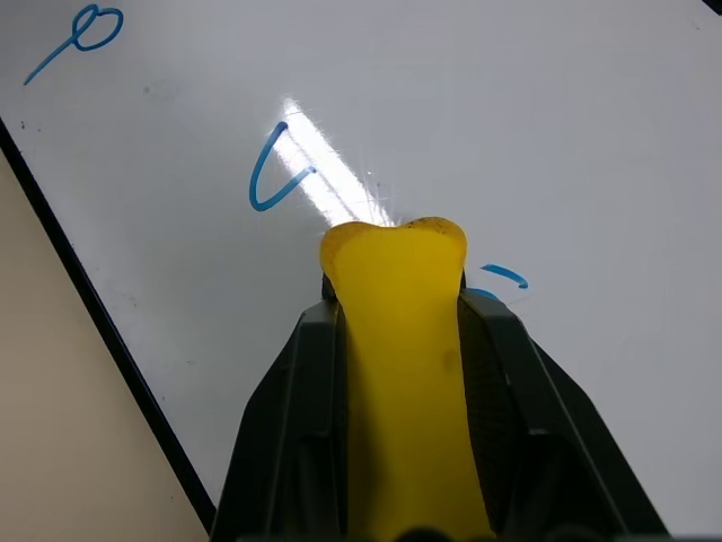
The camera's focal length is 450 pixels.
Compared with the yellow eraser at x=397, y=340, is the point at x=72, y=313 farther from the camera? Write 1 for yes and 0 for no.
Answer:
1
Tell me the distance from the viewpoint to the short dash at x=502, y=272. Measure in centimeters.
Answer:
~13.2cm
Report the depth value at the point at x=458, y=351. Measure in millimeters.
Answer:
~92mm
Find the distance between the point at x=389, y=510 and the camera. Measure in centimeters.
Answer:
~8.0cm
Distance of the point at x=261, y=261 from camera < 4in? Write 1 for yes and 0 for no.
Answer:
0
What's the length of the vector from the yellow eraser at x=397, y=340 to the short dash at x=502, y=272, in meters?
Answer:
~0.055m
